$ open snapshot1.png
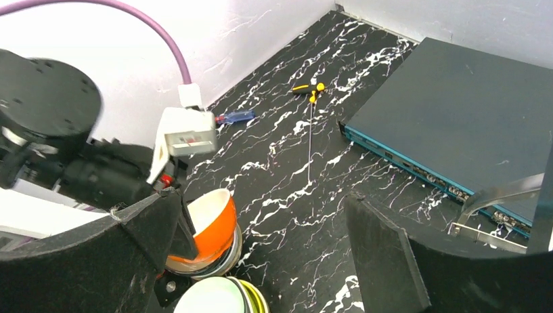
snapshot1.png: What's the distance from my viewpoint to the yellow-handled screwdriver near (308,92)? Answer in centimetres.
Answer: 71.6cm.
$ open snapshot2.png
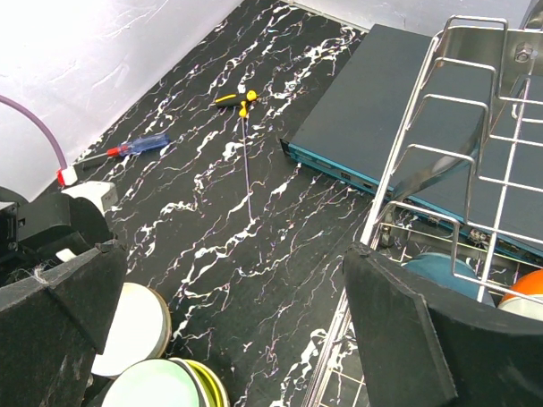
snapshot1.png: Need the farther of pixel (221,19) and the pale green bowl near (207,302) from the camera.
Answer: Pixel (221,19).
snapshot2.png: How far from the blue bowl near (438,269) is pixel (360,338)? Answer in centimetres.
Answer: 29.6cm.
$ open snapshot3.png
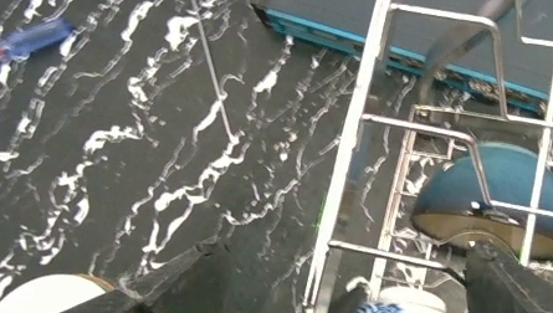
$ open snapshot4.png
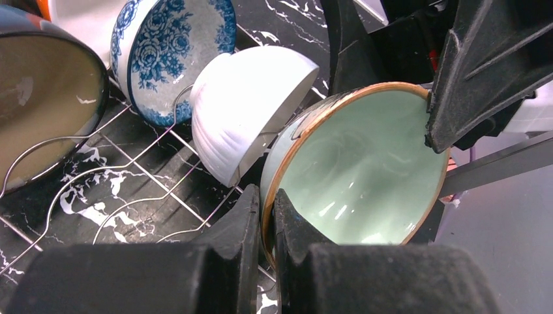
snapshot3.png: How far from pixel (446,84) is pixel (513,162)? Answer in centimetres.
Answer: 18.2cm.
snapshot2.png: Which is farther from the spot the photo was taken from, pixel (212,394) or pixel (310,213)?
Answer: Pixel (310,213).
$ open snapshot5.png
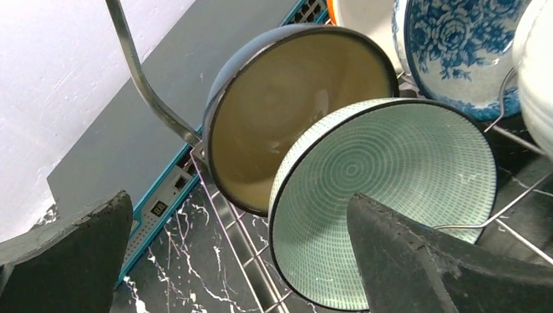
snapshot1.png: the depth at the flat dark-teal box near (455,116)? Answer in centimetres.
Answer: 52.6cm.
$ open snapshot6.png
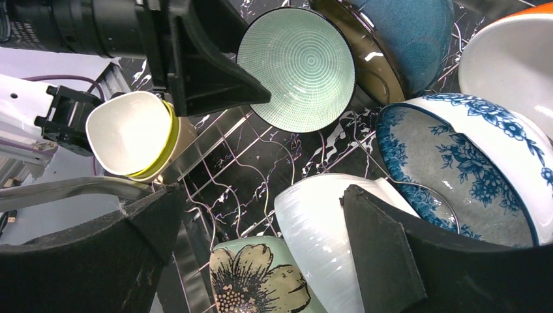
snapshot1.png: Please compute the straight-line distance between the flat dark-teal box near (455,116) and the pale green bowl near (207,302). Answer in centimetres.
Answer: 51.6cm.
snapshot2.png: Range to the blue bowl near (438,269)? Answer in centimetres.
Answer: 39.0cm.
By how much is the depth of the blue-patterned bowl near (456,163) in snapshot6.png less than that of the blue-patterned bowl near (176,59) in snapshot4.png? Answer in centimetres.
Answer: 5.4cm.
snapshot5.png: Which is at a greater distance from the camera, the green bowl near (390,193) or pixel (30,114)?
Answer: Pixel (30,114).
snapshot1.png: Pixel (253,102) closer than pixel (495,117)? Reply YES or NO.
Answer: NO.
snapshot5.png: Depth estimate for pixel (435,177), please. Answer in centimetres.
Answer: 19.1cm.
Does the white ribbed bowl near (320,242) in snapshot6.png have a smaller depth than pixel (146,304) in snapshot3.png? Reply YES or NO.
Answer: NO.
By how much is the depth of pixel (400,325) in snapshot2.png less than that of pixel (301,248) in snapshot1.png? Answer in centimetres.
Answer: 43.2cm.
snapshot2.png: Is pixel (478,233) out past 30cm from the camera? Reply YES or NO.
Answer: YES.
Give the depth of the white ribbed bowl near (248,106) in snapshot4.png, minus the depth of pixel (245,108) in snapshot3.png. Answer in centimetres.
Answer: -41.0cm.
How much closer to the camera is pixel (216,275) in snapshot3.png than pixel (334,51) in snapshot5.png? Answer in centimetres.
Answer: 5.9cm.
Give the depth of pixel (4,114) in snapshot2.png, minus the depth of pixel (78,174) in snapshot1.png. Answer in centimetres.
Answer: 36.4cm.
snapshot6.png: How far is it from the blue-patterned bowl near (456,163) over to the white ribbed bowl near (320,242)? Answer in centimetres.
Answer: 13.7cm.
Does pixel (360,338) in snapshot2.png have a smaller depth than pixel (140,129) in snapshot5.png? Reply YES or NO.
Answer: YES.
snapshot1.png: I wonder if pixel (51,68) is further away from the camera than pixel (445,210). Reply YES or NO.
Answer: NO.
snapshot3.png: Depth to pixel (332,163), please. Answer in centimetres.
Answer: 53.7cm.
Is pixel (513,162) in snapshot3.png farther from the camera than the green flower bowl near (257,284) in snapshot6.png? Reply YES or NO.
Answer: YES.
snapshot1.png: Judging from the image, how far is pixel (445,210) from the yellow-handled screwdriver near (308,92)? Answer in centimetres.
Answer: 39.2cm.
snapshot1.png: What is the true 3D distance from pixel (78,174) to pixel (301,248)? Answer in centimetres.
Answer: 38.4cm.
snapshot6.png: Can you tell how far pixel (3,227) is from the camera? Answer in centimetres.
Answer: 69.3cm.
